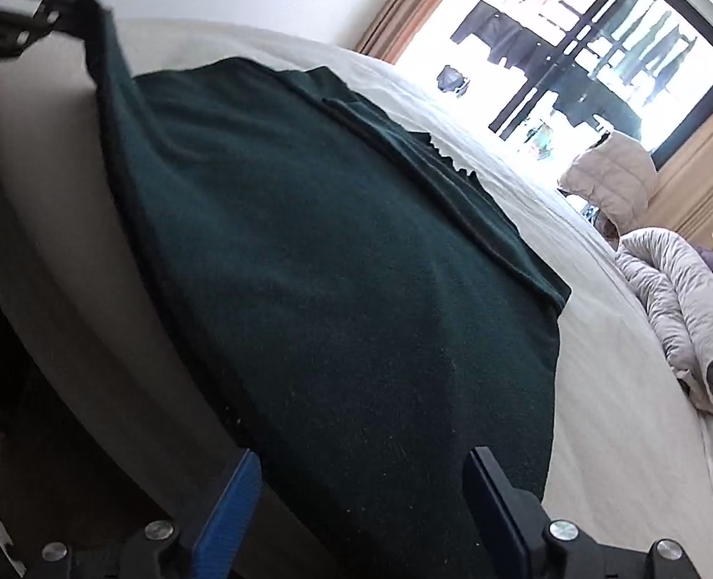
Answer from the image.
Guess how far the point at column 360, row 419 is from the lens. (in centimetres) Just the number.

15.8

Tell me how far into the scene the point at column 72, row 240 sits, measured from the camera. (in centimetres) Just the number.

15.3

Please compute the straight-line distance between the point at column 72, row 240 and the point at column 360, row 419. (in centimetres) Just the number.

16.2

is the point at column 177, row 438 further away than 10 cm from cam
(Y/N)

Y

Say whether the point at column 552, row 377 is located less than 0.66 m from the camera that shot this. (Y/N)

Y

